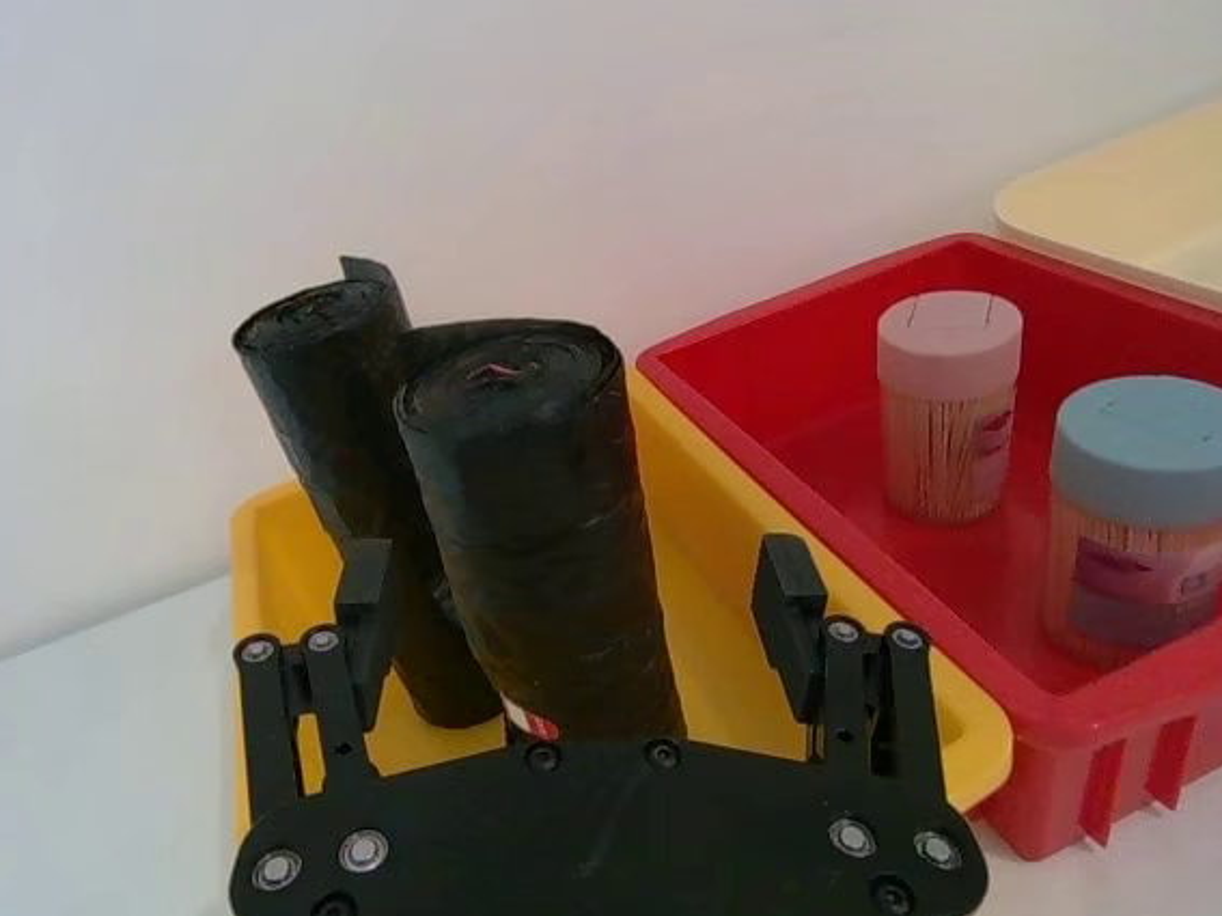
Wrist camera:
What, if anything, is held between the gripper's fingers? The gripper's fingers are open and not gripping anything.
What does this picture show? A black gripper is in front of a yellow tray holding two black rolls, beside a red tray with two lidded containers of thin wooden sticks.
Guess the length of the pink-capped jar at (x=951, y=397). 85 mm
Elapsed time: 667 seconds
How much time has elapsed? 667 seconds
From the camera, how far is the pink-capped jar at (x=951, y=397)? 287 mm
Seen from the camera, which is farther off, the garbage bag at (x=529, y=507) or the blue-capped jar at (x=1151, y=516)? the blue-capped jar
